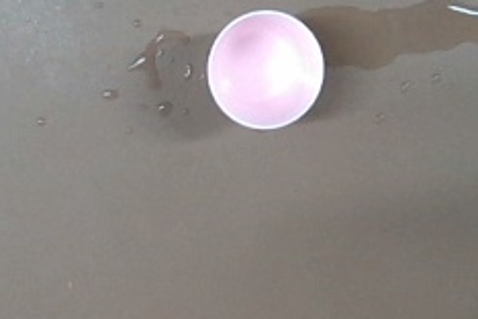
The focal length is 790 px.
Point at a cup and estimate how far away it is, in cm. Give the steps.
Location: (266, 72)
Edges: (265, 11), (265, 129)
Span in the image = 129 - 11 = 118 px
Real span ≈ 7.9 cm
Distance from the camera = focal length · real span / span in the image = 790 · 7.9 / 118 = 52.9 cm
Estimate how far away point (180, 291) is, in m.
0.643
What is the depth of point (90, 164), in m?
0.621
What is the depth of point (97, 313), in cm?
64.8
